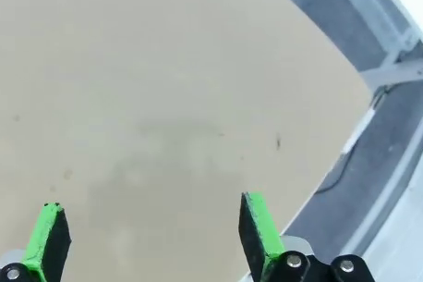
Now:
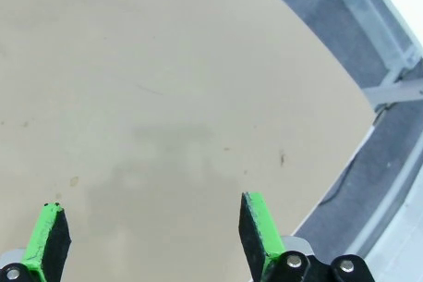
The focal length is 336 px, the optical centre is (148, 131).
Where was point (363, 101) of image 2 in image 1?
[361, 84]
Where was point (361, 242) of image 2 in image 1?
[366, 228]
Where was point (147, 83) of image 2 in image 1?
[137, 72]
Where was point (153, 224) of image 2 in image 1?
[150, 214]
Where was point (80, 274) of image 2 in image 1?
[79, 268]
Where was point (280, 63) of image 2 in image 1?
[272, 46]
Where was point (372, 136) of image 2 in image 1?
[373, 120]
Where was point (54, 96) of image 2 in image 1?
[45, 90]
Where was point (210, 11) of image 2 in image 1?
out of view
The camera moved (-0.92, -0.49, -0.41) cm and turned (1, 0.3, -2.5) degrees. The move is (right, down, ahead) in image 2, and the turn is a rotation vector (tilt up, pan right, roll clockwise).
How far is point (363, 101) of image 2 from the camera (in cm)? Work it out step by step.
Same point in image 1: (361, 84)
Lens distortion: too large to triangulate
Depth by eye ≈ 36.2 cm
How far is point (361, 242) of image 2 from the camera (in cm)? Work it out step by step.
Same point in image 1: (366, 228)
Lens distortion: too large to triangulate
Depth by eye ≈ 126.6 cm
